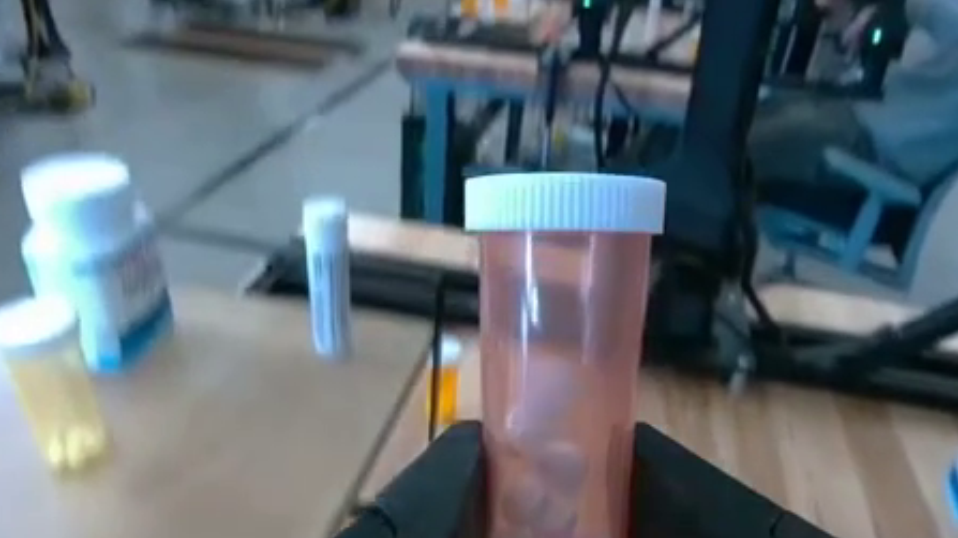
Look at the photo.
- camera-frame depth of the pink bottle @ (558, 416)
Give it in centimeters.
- approx. 9.2 cm
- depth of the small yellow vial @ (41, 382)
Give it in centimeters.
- approx. 24.5 cm
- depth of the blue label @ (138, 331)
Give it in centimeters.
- approx. 31.5 cm
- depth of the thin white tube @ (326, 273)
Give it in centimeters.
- approx. 31.2 cm
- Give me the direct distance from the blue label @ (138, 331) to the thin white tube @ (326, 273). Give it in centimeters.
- approx. 9.1 cm
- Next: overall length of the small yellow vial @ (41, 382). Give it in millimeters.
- approx. 68 mm
